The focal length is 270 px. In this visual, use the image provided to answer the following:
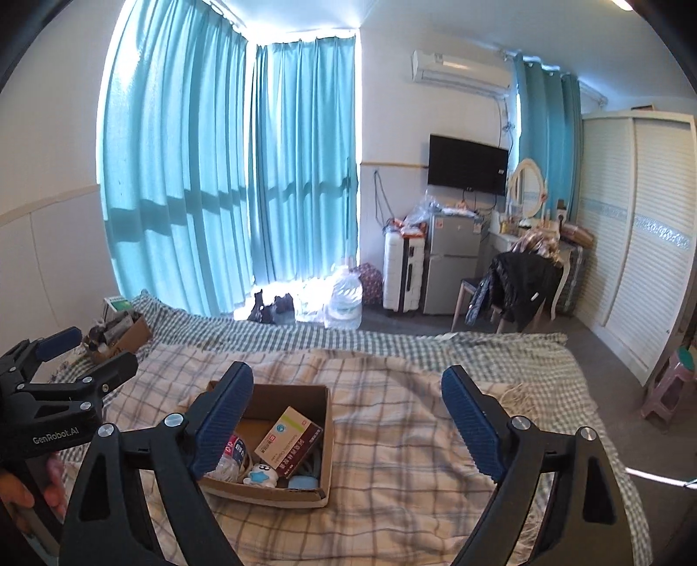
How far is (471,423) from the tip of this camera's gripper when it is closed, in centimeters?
6.4

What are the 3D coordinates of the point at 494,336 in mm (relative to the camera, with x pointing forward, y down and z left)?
(663, 121, -404)

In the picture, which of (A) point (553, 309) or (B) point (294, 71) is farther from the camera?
(A) point (553, 309)

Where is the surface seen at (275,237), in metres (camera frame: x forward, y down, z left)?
(2.364, -0.503, 0.663)

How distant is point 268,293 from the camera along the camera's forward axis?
2291mm

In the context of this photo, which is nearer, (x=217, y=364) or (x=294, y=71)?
(x=217, y=364)

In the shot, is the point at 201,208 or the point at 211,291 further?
the point at 211,291

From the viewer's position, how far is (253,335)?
27.86 inches

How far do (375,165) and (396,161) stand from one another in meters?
0.179

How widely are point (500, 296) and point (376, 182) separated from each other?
4.458 ft

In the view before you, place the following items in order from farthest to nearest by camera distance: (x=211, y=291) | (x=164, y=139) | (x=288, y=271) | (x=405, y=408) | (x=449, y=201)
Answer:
1. (x=288, y=271)
2. (x=449, y=201)
3. (x=211, y=291)
4. (x=164, y=139)
5. (x=405, y=408)

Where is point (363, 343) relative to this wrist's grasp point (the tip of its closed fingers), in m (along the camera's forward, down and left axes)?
(0.531, 0.090, -0.037)

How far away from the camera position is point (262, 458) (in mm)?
358

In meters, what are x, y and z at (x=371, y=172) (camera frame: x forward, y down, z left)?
(2.038, -0.981, -0.188)

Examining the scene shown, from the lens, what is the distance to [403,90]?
169.4 cm

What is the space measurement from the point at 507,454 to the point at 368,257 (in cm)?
229.6

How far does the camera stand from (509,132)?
174.1 centimetres

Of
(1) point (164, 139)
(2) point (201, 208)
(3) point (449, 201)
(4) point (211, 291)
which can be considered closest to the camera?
(1) point (164, 139)

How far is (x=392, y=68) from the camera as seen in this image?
1.617 meters

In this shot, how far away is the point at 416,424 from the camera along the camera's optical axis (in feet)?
1.395

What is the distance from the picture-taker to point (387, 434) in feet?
1.397

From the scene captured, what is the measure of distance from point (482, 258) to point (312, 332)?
1.828 metres

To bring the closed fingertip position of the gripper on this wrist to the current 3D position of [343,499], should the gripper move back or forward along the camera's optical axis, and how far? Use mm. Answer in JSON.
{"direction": "forward", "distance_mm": 192}

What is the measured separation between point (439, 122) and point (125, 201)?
86.22 inches

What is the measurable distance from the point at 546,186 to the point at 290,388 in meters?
2.610

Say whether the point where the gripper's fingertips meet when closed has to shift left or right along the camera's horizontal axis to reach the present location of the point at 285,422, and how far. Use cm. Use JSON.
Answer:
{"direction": "left", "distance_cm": 10.2}

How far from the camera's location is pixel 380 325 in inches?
76.60
